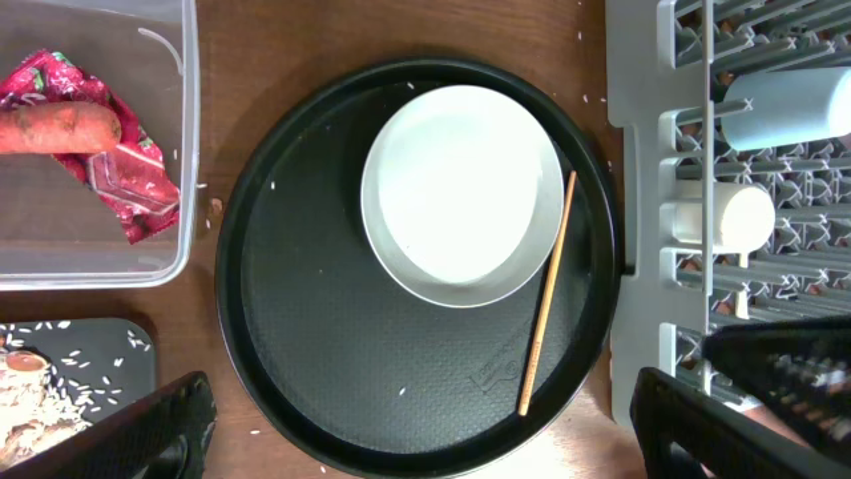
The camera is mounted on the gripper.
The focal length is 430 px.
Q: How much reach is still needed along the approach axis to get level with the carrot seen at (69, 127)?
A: 196 millimeters forward.
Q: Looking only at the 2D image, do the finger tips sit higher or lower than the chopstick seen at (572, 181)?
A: The finger tips are lower in the 2D image.
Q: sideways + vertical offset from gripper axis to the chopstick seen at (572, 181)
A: The gripper should go 140 millimeters right and 60 millimeters down.
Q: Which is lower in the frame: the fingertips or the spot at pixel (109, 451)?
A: In the frame, the spot at pixel (109, 451) appears lower than the fingertips.
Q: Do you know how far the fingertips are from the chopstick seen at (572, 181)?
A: About 360 millimeters.
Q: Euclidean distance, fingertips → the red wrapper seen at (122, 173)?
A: 296 millimeters away.
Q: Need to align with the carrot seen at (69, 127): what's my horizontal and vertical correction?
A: About 220 millimeters left and 19 millimeters up.
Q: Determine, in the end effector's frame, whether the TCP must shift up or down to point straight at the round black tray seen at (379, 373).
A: It's down.
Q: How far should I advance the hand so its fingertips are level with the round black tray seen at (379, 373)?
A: 211 millimeters forward.
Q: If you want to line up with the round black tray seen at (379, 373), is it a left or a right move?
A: The answer is left.
